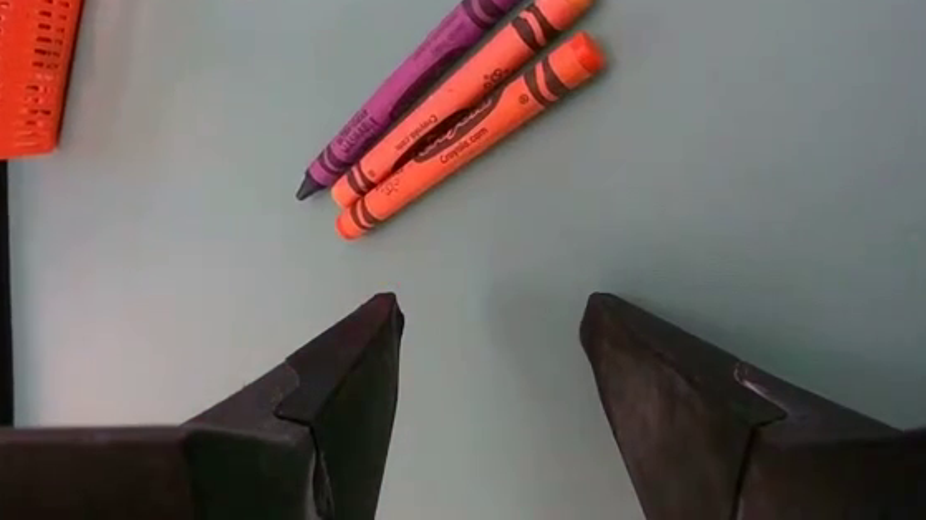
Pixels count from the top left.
How far do you have to raise or lower the gripper, in its own frame, to point straight at the purple crayon (cm)? No need to be exact.
=> 5 up
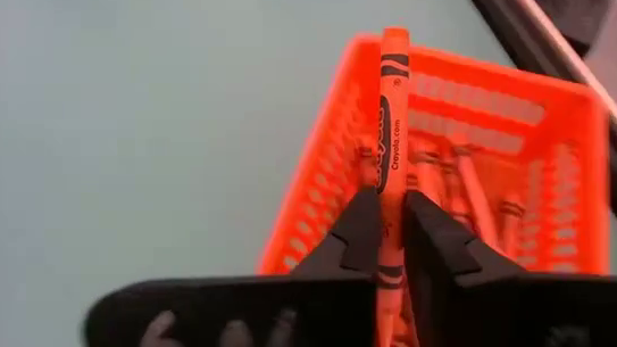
How far do you have to raise or lower the gripper, in its own frame, to point straight at the orange crayon located at (x=392, y=108) (cm)? No need to be exact.
=> 3 up
